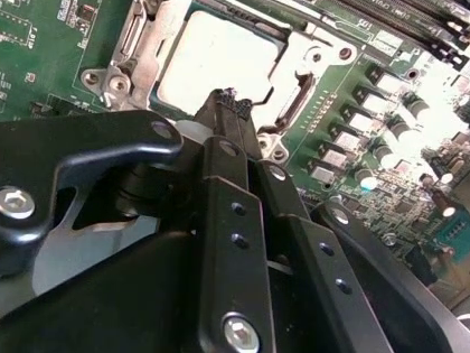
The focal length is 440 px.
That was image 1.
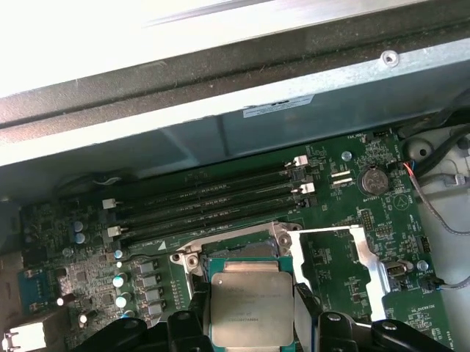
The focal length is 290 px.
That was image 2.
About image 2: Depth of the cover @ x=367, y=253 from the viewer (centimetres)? 16.8 centimetres.
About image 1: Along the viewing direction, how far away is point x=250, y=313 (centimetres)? 7.0 centimetres.
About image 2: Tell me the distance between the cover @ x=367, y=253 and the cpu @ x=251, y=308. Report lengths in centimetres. 7.6 centimetres.
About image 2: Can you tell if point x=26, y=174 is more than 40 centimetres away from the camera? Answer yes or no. No.
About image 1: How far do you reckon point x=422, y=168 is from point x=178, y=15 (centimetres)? 14.1 centimetres.
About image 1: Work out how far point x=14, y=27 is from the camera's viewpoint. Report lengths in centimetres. 17.3 centimetres.
